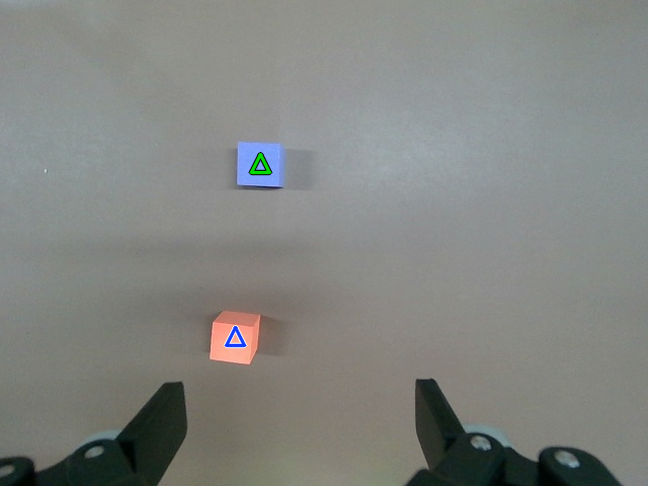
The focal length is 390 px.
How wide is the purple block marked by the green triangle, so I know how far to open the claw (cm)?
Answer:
6.6
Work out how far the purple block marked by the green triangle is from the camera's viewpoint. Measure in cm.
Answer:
54.7
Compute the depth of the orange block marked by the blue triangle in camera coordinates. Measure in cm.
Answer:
58.3
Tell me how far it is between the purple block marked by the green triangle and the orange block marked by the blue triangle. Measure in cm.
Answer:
25.7
